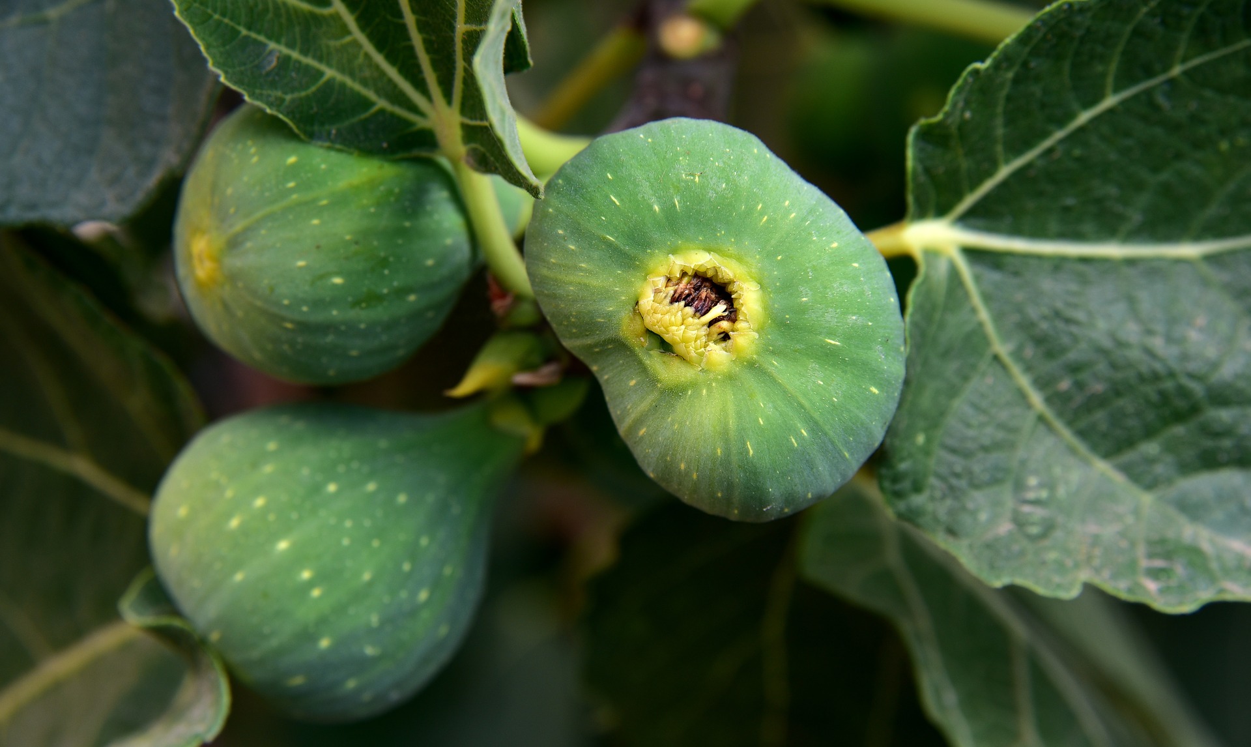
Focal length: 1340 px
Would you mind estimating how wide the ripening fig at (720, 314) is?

0.050 metres

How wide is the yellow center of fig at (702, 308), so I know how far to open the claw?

0.015 metres

